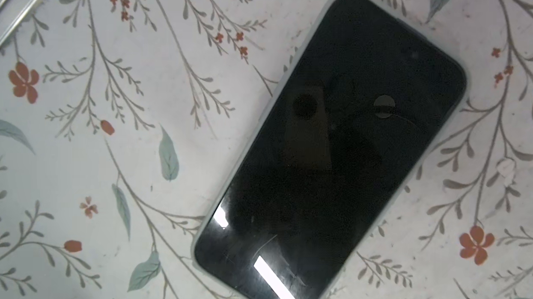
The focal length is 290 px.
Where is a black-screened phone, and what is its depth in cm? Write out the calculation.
Pixel: (332, 155)
Edges: (264, 119), (389, 200)
Apparent size = √((389 − 264)² + (200 − 119)²) = 149 px
True size ≈ 6.9 cm
Depth = focal length × true size / apparent size = 290 × 6.9 / 149 = 13.4 cm
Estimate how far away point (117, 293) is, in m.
0.169
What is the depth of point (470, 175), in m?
0.141
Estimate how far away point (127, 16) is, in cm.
14.0
